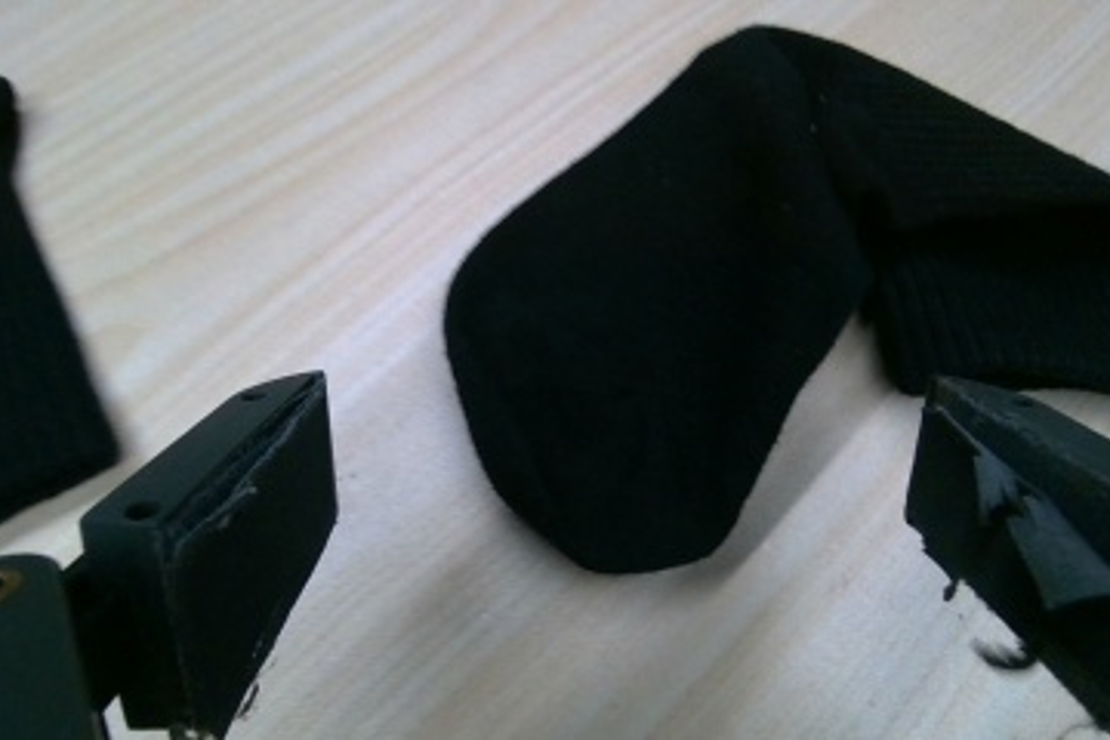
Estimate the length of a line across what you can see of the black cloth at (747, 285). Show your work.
Physical size ≈ 14.2 cm
Endpoints: (456, 376), (1104, 175)
Size in the image = √((1104 − 456)² + (376 − 175)²) = 678 px
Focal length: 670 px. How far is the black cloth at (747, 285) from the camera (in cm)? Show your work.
Distance from the camera = focal length × physical size / size in the image = 670 × 14.2 / 678 = 14.0 cm
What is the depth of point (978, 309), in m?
0.141
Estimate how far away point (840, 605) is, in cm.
12.3
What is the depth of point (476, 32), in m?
0.191
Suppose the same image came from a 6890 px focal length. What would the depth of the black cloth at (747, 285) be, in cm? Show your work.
Distance from the camera = focal length × physical size / size in the image = 6890 × 14.2 / 678 = 144.3 cm
